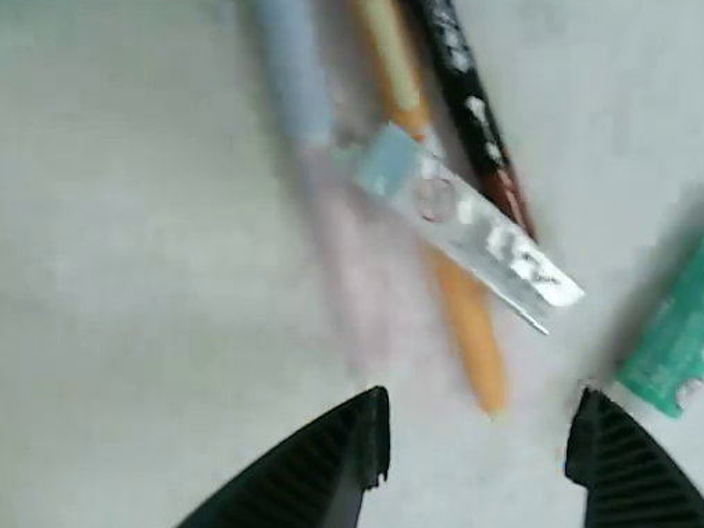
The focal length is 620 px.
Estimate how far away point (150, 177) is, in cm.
15.6
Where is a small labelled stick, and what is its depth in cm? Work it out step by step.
Position in the image: (468, 235)
Opposite edges: (368, 147), (563, 306)
Apparent size = sqrt((563 - 368)^2 + (306 - 147)^2) = 252 px
True size ≈ 6.2 cm
Depth = focal length * true size / apparent size = 620 * 6.2 / 252 = 15.3 cm
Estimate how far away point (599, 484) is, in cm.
10.1
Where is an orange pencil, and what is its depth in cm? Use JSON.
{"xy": [457, 293], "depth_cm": 16.8}
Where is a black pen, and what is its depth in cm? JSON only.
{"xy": [465, 120], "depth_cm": 15.5}
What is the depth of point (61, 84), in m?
0.149
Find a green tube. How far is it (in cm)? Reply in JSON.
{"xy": [697, 320], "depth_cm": 16.5}
